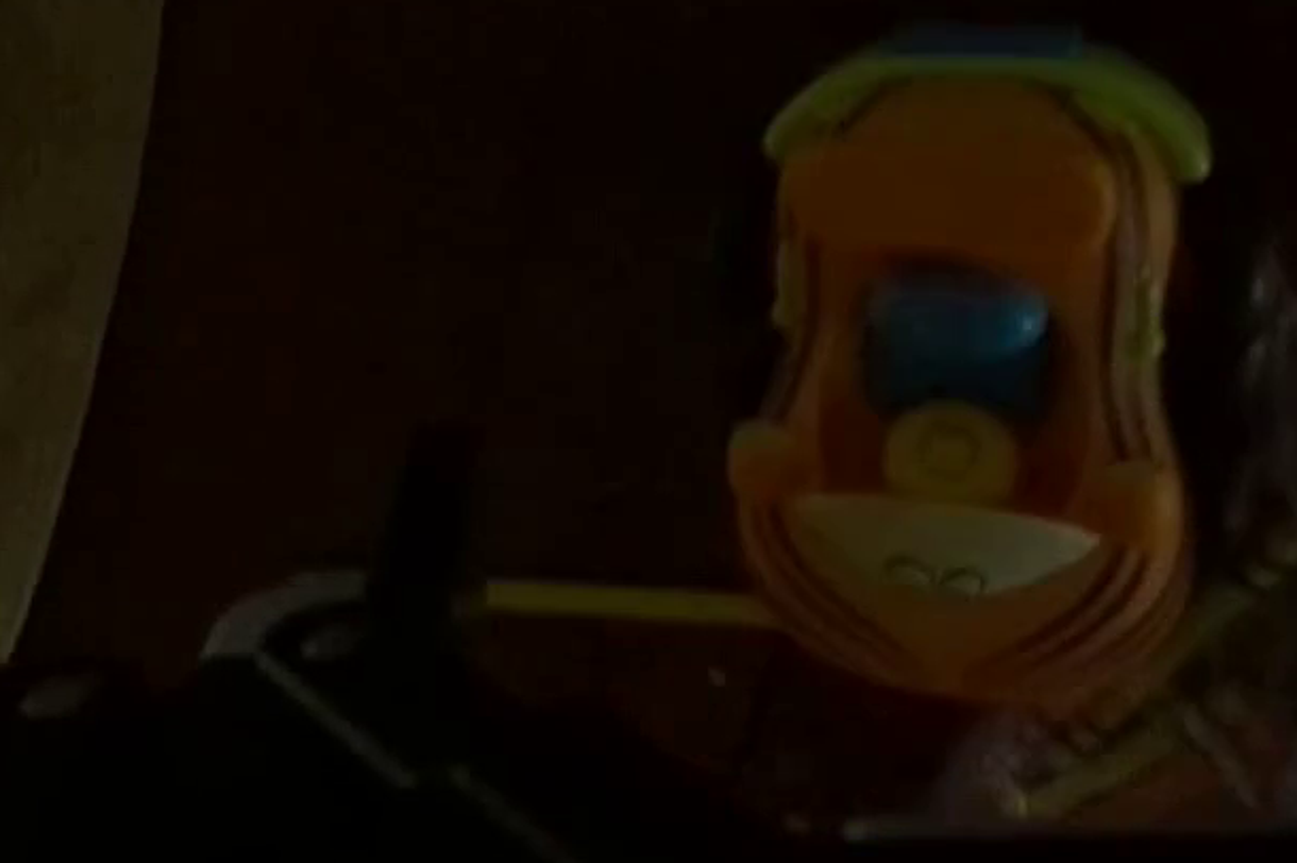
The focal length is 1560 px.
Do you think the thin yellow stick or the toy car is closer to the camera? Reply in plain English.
The nearer one is the toy car.

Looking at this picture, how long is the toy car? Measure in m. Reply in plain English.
I make the toy car about 0.106 m.

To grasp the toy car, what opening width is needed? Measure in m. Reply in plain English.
I'd put it at 0.059 m.

